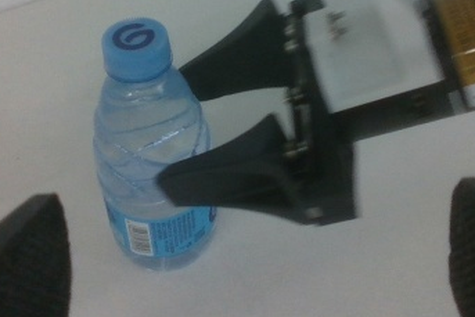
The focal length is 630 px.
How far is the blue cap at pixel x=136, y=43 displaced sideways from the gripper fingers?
left: 0.055 m

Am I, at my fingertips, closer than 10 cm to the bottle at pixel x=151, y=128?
nope

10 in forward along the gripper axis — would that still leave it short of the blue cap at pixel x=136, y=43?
nope

